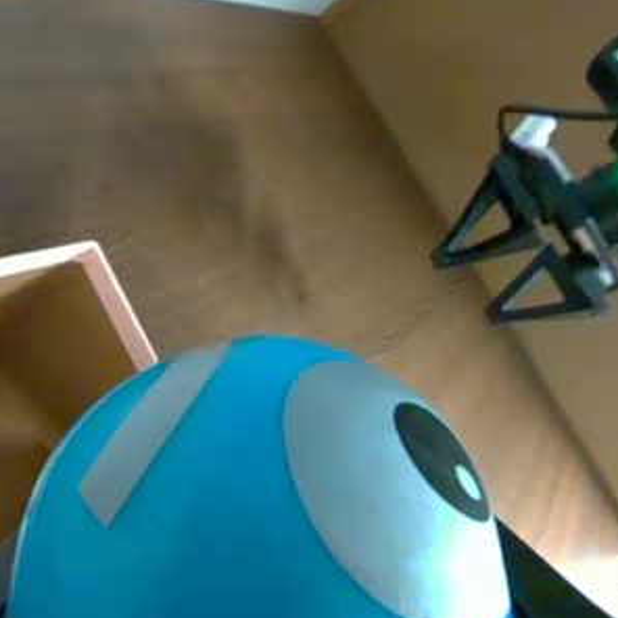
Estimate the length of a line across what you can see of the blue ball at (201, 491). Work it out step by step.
Actual size ~ 4.4 cm
Edge pixels: (35, 492), (482, 490)
Size in the image = sqrt((482 - 35)**2 + (492 - 490)**2) = 447 px
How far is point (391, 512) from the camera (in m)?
0.058
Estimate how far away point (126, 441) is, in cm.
6.5
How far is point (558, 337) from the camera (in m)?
0.907
